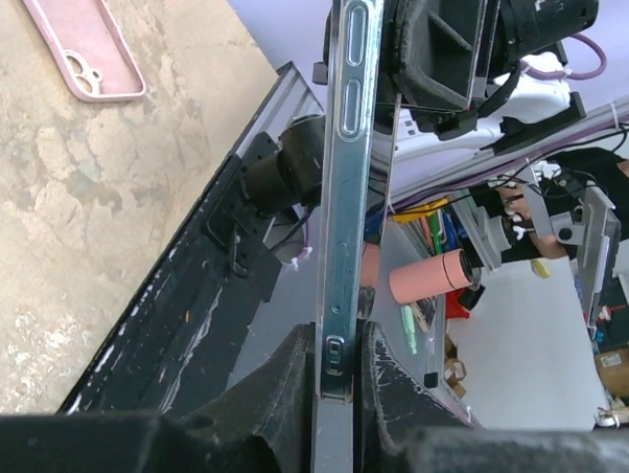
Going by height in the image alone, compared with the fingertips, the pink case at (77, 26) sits higher.
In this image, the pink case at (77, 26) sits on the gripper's left.
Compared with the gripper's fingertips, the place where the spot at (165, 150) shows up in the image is higher.
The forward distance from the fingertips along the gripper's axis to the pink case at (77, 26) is 33.5 centimeters.
